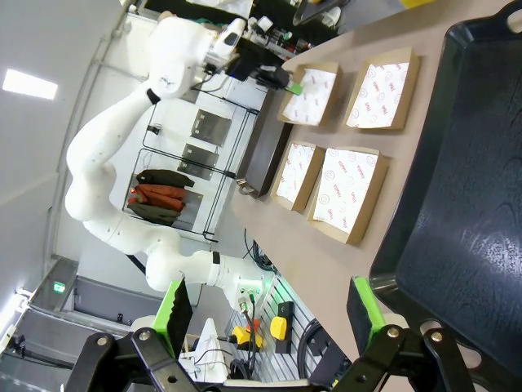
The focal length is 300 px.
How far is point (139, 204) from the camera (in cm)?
397.5
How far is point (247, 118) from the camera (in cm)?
419.5
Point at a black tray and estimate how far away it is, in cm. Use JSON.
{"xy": [446, 265], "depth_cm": 27.6}
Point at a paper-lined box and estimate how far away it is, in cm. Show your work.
Pixel: (354, 171)
Opposite edges: (334, 238), (360, 148)
Size in the image = √((360 - 334)² + (238 - 148)²) = 94 px
Real size ≈ 15.4 cm
Distance = focal length × real size / size in the image = 300 × 15.4 / 94 = 49.1 cm
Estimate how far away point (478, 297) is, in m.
0.227
